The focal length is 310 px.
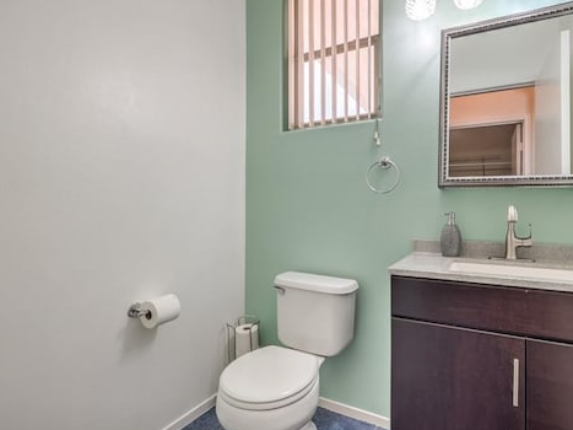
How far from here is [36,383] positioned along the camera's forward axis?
1.11m

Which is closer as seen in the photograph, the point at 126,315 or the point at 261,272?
the point at 126,315

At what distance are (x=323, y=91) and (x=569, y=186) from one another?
49.6 inches

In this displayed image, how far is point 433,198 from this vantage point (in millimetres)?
1402

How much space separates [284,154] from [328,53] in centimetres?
64

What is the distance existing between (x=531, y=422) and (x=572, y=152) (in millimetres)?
978

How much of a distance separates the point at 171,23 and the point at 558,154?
1.82m

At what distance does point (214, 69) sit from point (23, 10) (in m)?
0.85

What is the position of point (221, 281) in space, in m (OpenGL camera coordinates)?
(-0.37, -0.39, -1.83)

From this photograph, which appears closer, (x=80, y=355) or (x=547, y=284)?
(x=547, y=284)

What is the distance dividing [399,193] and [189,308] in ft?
4.03

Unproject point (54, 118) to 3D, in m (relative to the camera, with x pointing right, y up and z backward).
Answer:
(-0.81, 0.34, -1.14)

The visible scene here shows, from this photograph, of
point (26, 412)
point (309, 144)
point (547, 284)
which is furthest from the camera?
point (309, 144)

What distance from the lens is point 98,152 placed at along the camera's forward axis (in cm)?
127

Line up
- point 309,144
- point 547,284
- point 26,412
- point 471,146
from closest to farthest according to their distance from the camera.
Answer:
point 547,284, point 26,412, point 471,146, point 309,144

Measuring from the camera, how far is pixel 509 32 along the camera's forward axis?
1.22 m

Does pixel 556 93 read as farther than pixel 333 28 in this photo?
No

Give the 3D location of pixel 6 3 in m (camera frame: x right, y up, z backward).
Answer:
(-0.87, 0.66, -1.03)

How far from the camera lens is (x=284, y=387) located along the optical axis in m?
1.16

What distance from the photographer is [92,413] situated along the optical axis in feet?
4.12

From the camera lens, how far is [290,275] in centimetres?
165

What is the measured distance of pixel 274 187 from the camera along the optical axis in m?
1.88

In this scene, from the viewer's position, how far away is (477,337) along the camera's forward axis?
0.95m
